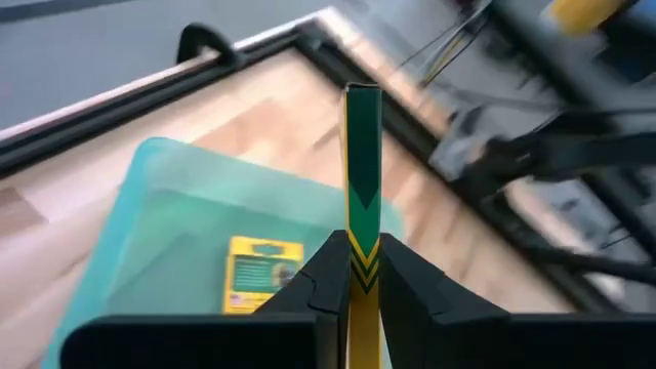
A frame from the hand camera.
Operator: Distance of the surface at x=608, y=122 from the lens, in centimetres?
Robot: Around 67.3 cm.
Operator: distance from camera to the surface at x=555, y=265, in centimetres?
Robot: It's roughly 52.7 cm from the lens.
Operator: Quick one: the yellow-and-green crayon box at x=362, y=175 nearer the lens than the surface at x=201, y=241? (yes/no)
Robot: Yes.
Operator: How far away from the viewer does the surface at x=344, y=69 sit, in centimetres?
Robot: Its depth is about 54.1 cm.
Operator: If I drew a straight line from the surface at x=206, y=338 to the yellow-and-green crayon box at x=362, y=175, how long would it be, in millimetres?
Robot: Approximately 59 mm.
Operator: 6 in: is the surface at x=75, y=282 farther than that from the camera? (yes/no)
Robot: Yes.
